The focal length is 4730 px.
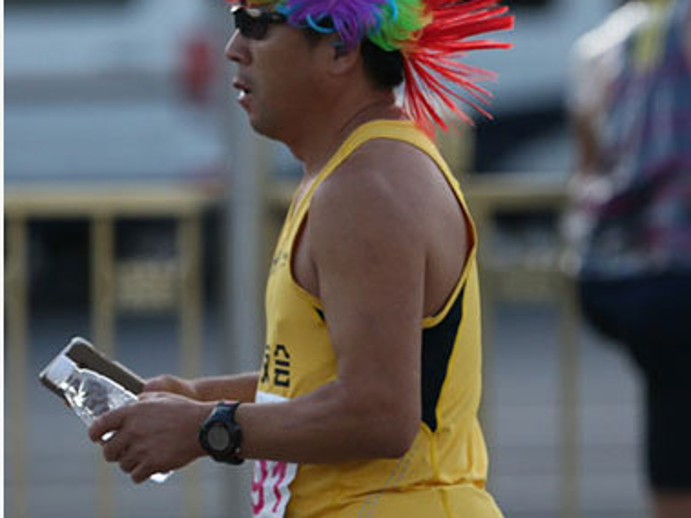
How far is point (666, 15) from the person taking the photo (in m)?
10.7

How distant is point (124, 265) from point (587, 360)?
1551 centimetres

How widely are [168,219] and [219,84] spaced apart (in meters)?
2.01

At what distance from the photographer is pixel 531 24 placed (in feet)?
122

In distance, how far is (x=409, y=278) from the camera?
6301mm

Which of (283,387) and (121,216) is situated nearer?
(283,387)

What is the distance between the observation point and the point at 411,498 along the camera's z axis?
21.6 feet

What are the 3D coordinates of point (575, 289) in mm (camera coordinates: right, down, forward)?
(579, 76, 11904)

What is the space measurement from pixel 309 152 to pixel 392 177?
35 cm

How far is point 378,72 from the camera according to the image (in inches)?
263

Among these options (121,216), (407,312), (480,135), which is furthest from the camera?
(480,135)

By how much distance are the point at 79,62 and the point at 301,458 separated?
28.9m

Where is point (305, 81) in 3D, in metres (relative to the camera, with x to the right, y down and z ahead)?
(-0.06, -0.25, 6.62)

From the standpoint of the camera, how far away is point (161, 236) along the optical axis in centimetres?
1369

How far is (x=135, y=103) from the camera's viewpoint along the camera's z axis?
35010mm

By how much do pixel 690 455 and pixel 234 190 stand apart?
1.19 m

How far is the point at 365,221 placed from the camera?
6.32 metres

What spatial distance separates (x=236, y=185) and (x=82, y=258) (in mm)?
3697

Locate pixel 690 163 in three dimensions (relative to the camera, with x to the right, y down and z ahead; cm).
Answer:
(77, -21, 1056)

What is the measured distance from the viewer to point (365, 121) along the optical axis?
21.8 ft

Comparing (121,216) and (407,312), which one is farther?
(121,216)

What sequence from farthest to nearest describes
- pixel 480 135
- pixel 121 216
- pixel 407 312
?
pixel 480 135 > pixel 121 216 > pixel 407 312

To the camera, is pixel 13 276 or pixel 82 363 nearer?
pixel 82 363
